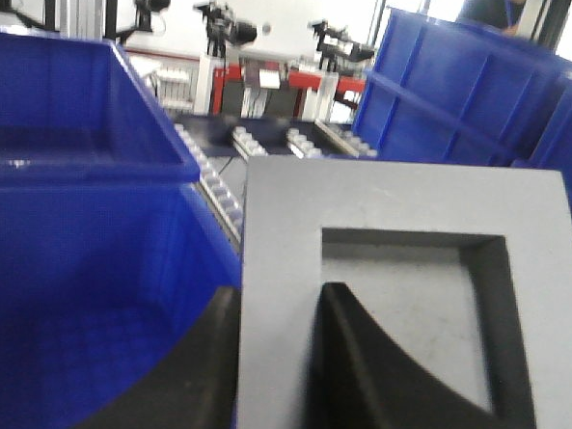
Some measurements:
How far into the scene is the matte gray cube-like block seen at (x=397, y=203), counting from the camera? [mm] 138mm
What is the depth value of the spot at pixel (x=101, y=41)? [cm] 82.2cm
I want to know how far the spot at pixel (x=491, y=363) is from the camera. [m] 0.139m
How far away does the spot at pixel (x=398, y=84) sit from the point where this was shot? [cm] 107.1cm
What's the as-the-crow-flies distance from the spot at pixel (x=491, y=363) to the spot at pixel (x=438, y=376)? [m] 0.016m
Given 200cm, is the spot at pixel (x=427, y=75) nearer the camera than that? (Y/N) Y
